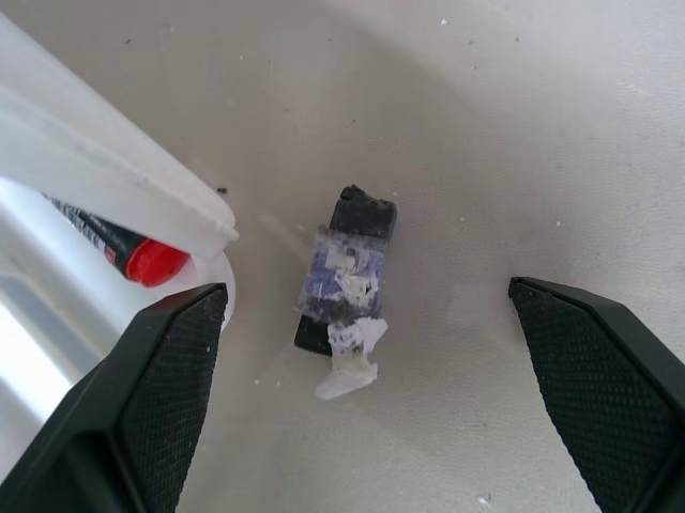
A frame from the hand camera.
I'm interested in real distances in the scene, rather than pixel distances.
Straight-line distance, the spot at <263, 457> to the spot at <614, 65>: 13.1 cm.
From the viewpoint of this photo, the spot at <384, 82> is 11.2 cm away.
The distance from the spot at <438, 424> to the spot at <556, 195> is 6.3 cm.
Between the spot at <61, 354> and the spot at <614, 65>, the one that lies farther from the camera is the spot at <61, 354>.
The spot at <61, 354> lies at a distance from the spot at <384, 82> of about 12.1 cm.
